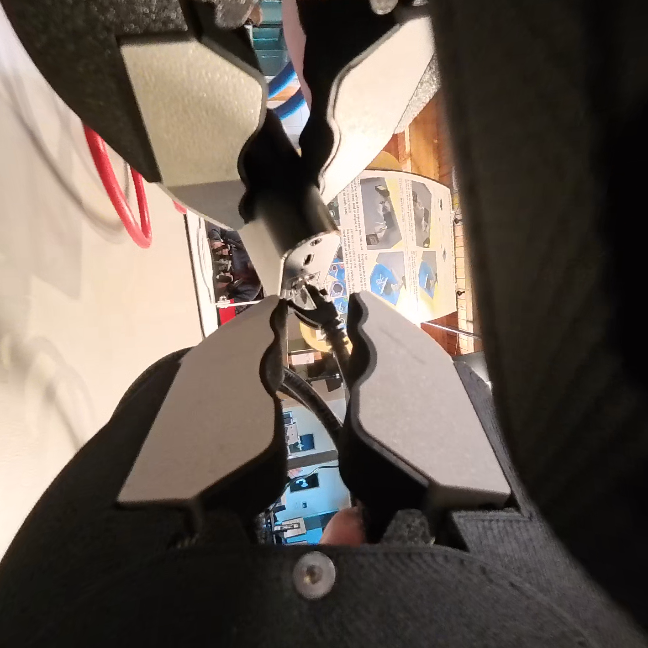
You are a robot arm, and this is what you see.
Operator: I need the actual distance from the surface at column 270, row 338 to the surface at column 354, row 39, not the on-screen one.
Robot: Estimated: 7.5 centimeters.
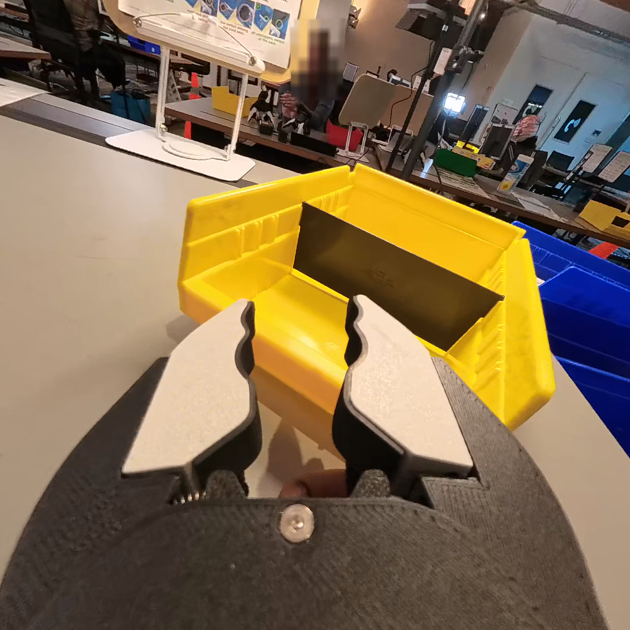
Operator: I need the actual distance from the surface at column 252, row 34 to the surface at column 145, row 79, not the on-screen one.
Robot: Estimated: 600.6 centimeters.
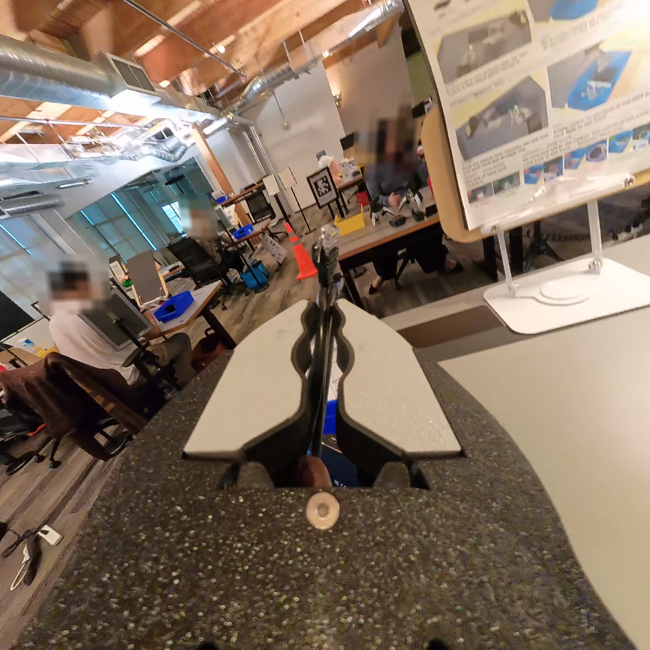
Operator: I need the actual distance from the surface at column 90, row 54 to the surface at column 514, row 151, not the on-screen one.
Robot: Estimated: 525.7 centimeters.
